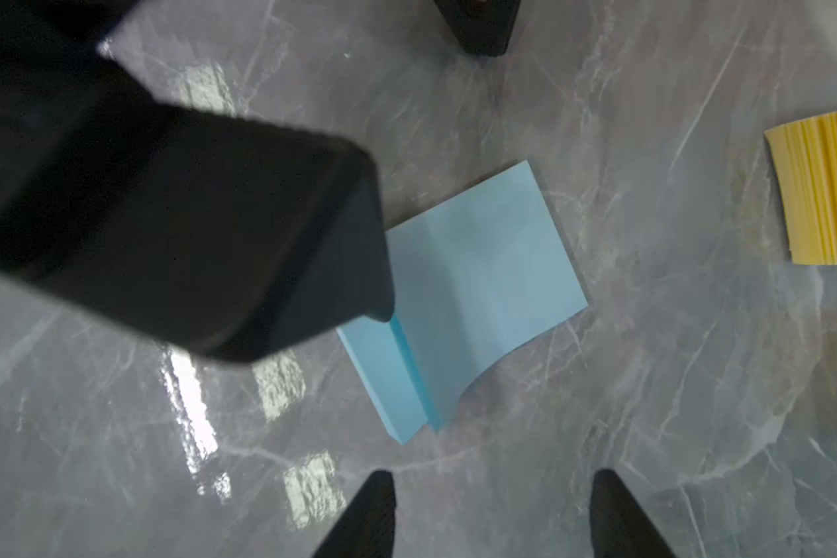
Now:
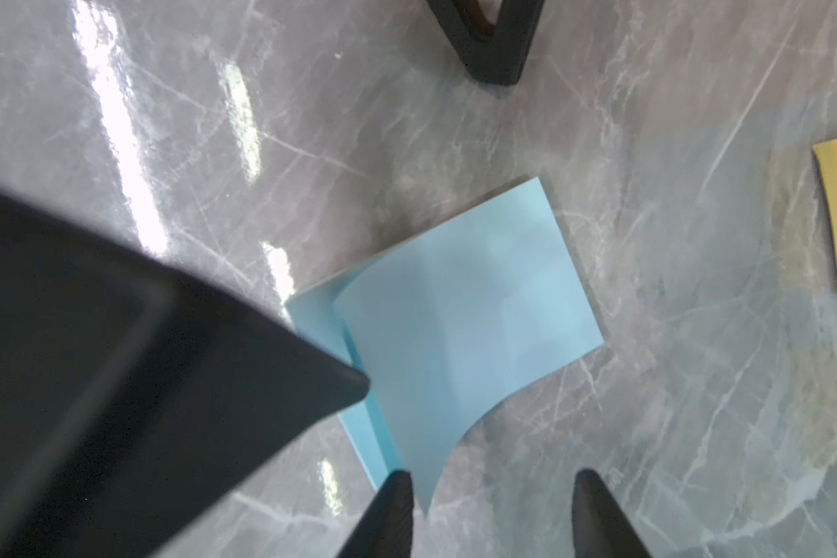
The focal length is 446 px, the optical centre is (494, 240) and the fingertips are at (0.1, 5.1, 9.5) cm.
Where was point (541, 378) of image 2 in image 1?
[533, 339]
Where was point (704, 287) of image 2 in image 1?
[674, 257]
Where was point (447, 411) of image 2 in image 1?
[452, 369]
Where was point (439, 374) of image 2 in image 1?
[443, 335]
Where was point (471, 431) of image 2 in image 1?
[471, 388]
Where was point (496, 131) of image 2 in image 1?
[488, 121]
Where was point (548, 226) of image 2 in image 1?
[537, 204]
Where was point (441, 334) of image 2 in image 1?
[446, 299]
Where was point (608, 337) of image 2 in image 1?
[591, 302]
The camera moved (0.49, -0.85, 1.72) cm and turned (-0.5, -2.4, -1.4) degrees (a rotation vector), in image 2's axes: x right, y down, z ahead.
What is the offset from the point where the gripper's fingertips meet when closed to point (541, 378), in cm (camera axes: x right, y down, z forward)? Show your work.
Same point in image 1: (533, 339)
Lens distortion: small
Without the rotation = (533, 339) rotated by (0.5, 2.4, 1.4) degrees = (549, 337)
Shift in y = 337 - 378 = -41 px
Pixels from centre = 337 - 240 = 97 px
Depth = (focal length × move down - pixels from centre × move ahead) / shift = (446 × (-0.85) - 97 × 1.72) / (-41) = (-379.1 - 166.84) / (-41) = -545.94 / (-41) = 13.3 cm
Right of the camera ≈ 1.4 cm
Down from the camera ≈ 3.8 cm
From the fingertips = (right, down, depth) - fingertips = (1.4, 3.8, 13.3) - (0.1, 5.1, 9.5) = (1.3, -1.3, 3.8) cm
Is that point where the fingertips would close? no
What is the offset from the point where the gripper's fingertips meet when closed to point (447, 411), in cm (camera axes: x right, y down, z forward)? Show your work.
Same point in image 1: (452, 369)
Lens distortion: small
Without the rotation = (452, 369) rotated by (0.5, 2.4, 1.4) degrees = (468, 364)
Shift in y = 364 - 411 = -47 px
Pixels from centre = 364 - 240 = 124 px
Depth = (focal length × move down - pixels from centre × move ahead) / shift = (446 × (-0.85) - 124 × 1.72) / (-47) = (-379.1 - 213.28) / (-47) = -592.38 / (-47) = 12.6 cm
Right of the camera ≈ -1.3 cm
Down from the camera ≈ 4.5 cm
From the fingertips = (right, down, depth) - fingertips = (-1.3, 4.5, 12.6) - (0.1, 5.1, 9.5) = (-1.4, -0.6, 3.1) cm
Is that point where the fingertips would close? no
